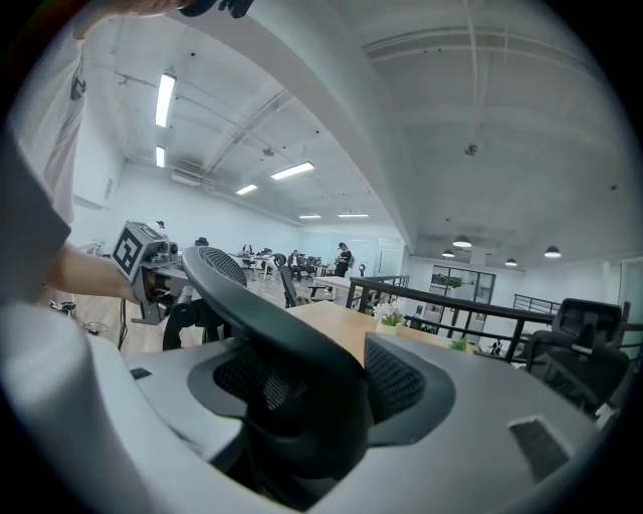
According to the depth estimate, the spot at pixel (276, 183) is 4.77 m from the camera.
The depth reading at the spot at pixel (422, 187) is 3.20 m.
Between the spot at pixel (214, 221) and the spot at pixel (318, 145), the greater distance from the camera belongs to the spot at pixel (214, 221).
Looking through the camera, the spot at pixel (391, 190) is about 1.79 m away.
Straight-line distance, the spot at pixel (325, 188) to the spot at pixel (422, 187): 2.89 m.
